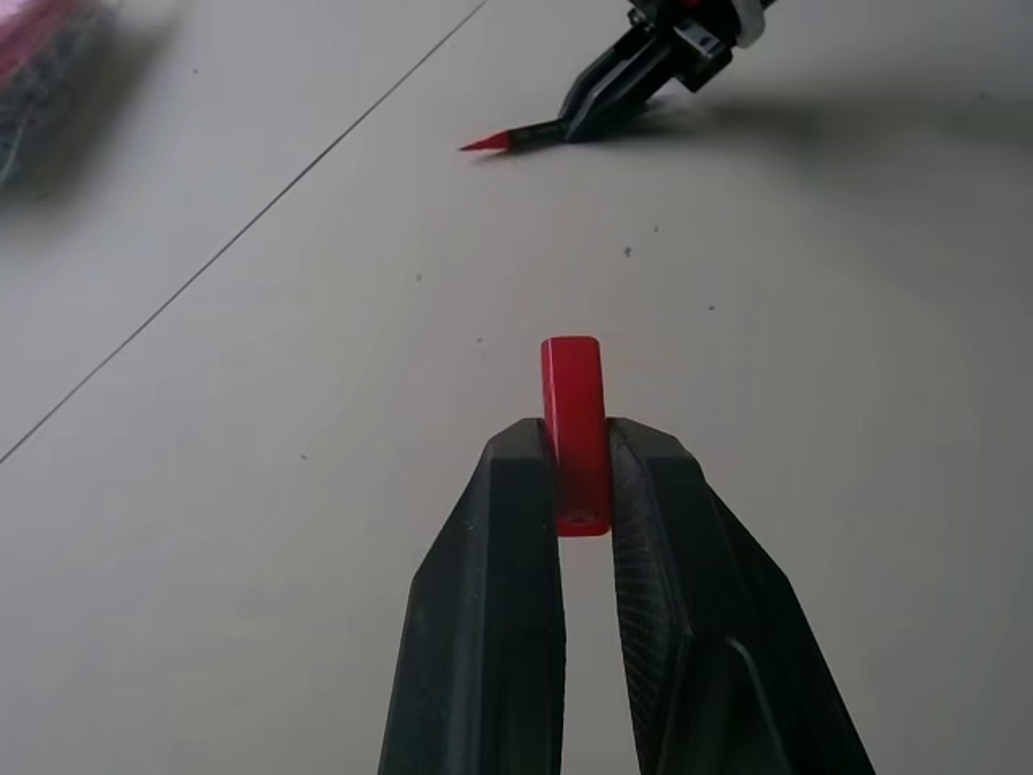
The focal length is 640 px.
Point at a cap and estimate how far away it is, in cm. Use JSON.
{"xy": [575, 425], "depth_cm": 9.8}
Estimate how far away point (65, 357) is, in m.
0.266
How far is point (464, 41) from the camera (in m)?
0.417
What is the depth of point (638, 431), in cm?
9.1
